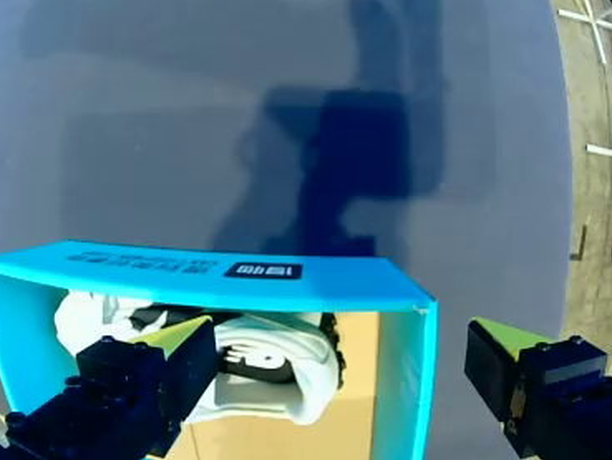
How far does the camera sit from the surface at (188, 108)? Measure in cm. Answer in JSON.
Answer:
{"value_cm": 32.8}
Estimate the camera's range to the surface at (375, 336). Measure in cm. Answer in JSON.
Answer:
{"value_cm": 34.1}
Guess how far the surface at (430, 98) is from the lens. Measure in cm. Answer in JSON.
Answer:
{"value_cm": 32.2}
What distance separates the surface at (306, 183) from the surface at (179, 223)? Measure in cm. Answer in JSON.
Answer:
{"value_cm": 13.3}
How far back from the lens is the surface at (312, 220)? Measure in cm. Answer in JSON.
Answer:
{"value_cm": 33.6}
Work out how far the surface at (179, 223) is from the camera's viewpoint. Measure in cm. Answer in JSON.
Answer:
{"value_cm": 33.9}
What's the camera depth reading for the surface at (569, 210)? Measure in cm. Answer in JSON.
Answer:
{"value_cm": 33.0}
